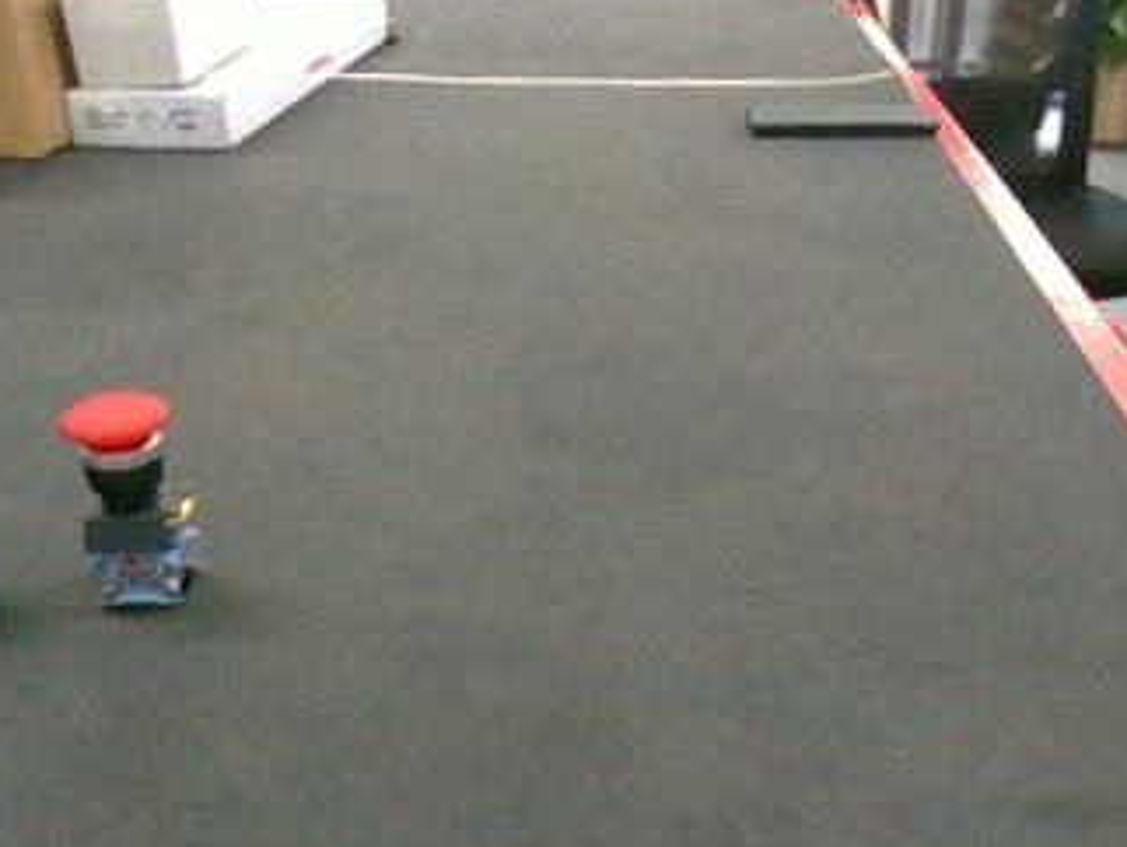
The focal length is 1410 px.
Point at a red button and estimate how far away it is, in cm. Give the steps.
Pixel: (110, 421)
Edge pixels: (61, 421), (169, 421)
Apparent span = 169 − 61 = 108 px
Real span ≈ 3.8 cm
Depth = focal length × real span / apparent span = 1410 × 3.8 / 108 = 49.6 cm
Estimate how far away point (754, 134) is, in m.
1.24
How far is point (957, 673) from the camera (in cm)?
51.9
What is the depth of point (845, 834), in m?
0.44
